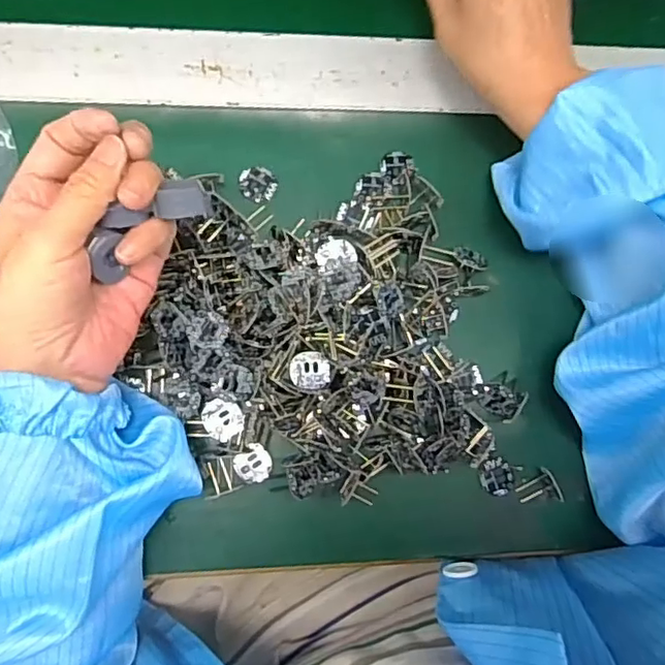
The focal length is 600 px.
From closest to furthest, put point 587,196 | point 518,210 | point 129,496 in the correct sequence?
point 129,496, point 587,196, point 518,210

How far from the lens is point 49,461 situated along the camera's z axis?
0.959ft

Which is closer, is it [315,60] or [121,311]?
[121,311]

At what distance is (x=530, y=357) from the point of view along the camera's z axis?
401mm

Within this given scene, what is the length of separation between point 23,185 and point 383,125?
0.738 feet

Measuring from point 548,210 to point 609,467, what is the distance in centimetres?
17.1

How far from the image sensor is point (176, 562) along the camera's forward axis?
0.363 meters

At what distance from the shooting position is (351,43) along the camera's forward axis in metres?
0.408

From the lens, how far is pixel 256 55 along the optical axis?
40.2 cm

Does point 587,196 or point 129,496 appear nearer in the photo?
point 129,496

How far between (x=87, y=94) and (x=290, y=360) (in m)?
0.211

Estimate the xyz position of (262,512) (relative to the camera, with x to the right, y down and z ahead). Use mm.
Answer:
(-44, 114, 372)

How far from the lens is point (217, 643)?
43.7 centimetres

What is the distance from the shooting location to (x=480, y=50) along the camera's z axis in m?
0.353

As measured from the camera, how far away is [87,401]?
28.5 cm

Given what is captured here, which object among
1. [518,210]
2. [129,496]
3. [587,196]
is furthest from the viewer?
[518,210]

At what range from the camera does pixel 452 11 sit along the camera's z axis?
0.357 m

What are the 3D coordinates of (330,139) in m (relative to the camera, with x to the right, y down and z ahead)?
(-0.001, -0.127, 0.402)

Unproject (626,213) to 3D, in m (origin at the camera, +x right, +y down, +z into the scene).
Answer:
(0.171, -0.069, 0.351)

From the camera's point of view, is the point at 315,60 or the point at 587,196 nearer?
the point at 587,196

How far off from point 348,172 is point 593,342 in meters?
0.189

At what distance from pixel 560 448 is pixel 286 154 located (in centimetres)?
26.7

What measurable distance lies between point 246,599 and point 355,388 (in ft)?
0.671
